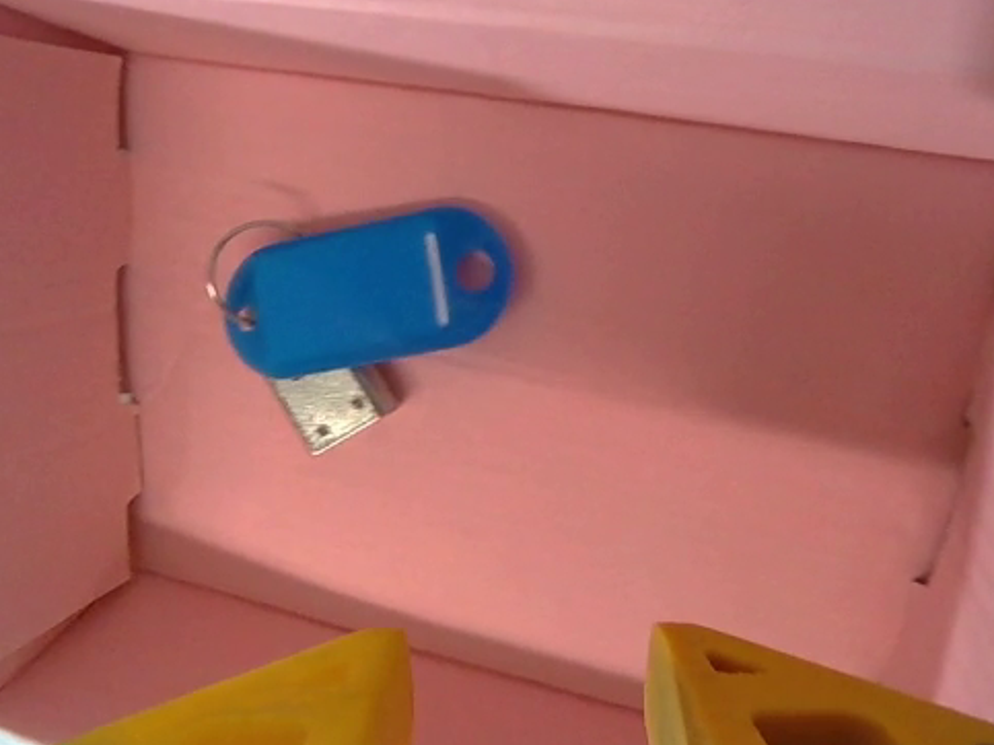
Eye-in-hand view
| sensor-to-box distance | 0.112 m |
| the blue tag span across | 0.021 m |
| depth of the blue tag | 0.125 m |
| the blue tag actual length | 0.048 m |
